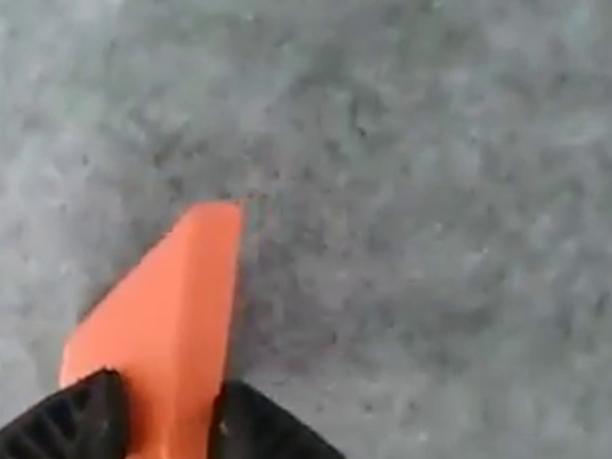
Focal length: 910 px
Is the spot at (257, 21) less than 70 mm out from the lens? no
If I'm looking through this camera, how far away is the spot at (364, 37)? Answer in a sentence. In this image, the depth of the spot at (364, 37) is roughly 112 mm.
Need depth of the spot at (283, 69) from the camera. Answer in a sentence. From the lens, the spot at (283, 69) is about 113 mm away.
Tell me how far into the scene the spot at (312, 171) sits, measured from the camera. Answer in a sentence. In this image, the depth of the spot at (312, 171) is roughly 116 mm.
Estimate how far from the lens the spot at (97, 179) is. Answer in a sentence. From the viewpoint of this photo, the spot at (97, 179) is 116 mm away.
